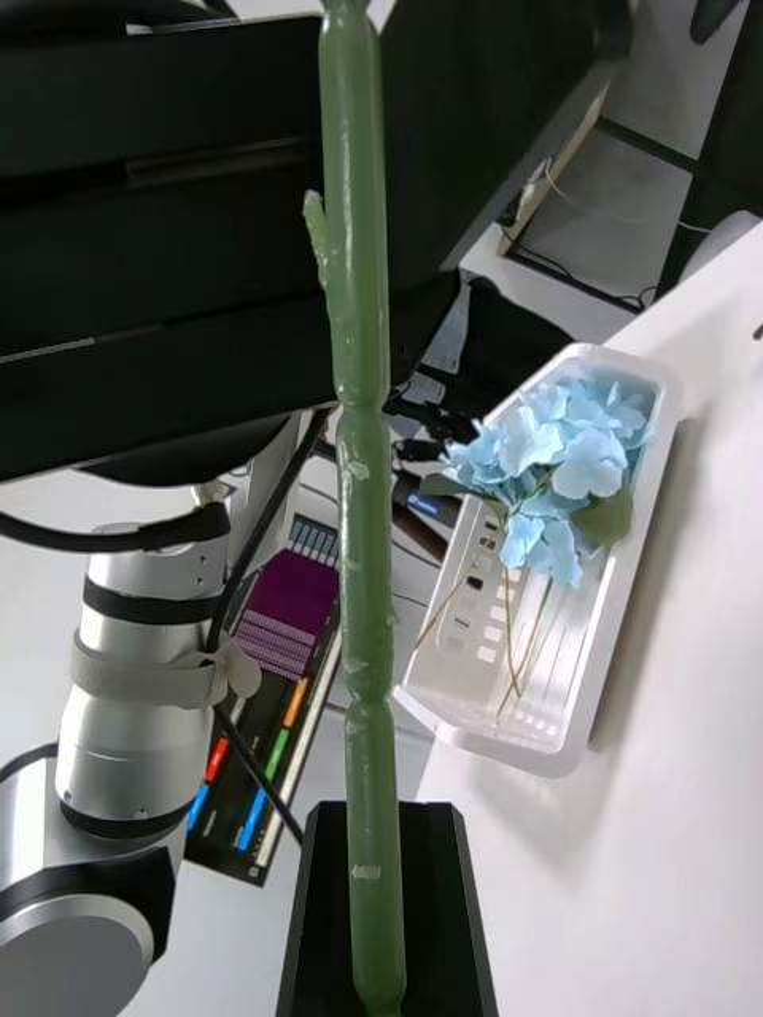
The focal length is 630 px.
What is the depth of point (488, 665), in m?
0.734
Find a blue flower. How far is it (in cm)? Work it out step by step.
Position in the image: (600, 464)
Opposite edges: (581, 498), (601, 433)
Size in the image = √((601 - 581)² + (498 - 433)²) = 68 px
Actual size ≈ 5.6 cm
Depth = focal length · actual size / size in the image = 630 · 5.6 / 68 = 51.9 cm
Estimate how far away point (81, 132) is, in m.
0.096
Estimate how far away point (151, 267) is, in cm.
10.3
